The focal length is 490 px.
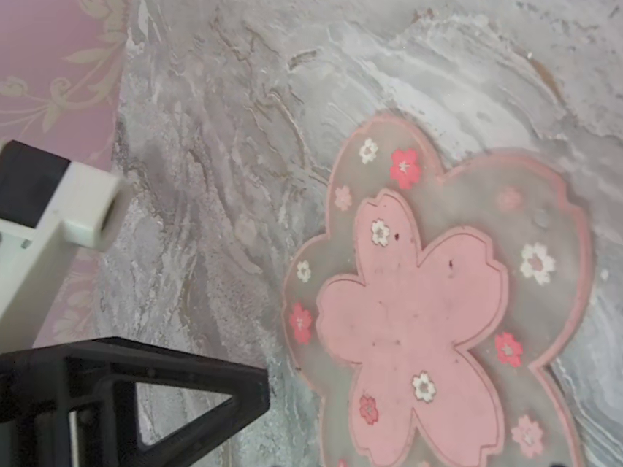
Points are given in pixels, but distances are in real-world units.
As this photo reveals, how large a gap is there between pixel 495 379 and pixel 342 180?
4.03 inches

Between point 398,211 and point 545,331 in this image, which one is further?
point 398,211

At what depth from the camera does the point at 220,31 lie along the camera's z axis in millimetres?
316

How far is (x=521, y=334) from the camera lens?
0.471 ft

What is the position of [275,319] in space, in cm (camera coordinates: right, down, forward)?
(-1.5, 4.1, 26.1)

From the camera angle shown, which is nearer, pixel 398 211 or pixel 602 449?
pixel 602 449

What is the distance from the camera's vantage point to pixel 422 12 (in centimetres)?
18.0

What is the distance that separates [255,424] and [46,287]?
116 mm

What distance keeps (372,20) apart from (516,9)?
0.233ft

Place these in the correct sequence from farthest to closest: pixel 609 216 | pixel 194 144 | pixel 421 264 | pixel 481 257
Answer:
pixel 194 144 > pixel 421 264 > pixel 481 257 > pixel 609 216

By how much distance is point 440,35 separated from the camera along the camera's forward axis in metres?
0.173

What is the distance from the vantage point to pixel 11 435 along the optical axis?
0.188 m

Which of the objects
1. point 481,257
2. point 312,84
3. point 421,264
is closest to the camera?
point 481,257

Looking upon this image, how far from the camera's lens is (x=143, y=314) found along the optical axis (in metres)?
0.411

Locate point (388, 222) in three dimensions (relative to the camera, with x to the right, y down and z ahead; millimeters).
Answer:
(32, -4, 192)

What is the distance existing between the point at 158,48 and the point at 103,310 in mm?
227

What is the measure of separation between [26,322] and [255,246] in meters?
0.101

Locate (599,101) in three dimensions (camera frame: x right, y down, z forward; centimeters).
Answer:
(8.1, -3.5, 12.4)

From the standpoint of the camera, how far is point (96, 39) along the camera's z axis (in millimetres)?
515

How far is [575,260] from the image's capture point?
129 mm

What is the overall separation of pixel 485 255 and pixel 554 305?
0.028 m

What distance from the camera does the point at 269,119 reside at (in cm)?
26.8

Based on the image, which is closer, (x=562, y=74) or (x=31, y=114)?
(x=562, y=74)
